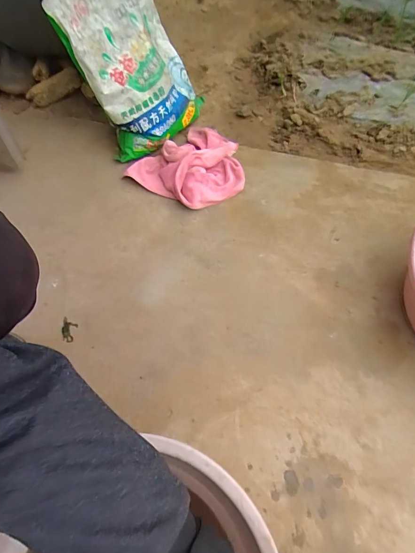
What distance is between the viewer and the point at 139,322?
2.204 feet

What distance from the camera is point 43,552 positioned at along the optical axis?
0.26 metres

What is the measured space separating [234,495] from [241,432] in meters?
0.16

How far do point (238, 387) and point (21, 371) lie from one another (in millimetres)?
434

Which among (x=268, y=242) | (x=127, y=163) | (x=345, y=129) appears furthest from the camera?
(x=345, y=129)

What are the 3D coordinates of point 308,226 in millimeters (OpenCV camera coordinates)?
(224, -111, 781)

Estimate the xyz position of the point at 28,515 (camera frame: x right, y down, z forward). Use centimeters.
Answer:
(-12.5, 16.6, 24.8)

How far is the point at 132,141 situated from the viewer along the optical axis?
0.82 meters

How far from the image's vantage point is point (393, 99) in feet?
3.34

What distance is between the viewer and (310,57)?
3.469 ft

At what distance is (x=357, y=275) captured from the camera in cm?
74.0

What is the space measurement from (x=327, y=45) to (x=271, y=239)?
27.89 inches

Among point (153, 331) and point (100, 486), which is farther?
point (153, 331)

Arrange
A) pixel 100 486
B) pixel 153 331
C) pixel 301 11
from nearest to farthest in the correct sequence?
pixel 100 486 → pixel 153 331 → pixel 301 11

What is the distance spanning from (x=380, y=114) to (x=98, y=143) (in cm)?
75.0

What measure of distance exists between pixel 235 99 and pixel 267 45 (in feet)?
0.74

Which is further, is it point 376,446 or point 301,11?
point 301,11

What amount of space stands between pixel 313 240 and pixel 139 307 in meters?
0.40

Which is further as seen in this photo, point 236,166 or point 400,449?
point 236,166

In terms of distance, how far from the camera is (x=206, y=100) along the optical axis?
3.274 feet

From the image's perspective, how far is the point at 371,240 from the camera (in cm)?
77.5

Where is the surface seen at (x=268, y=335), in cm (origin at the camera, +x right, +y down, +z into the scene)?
(11.4, 11.0, 66.2)

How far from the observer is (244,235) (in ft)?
2.52
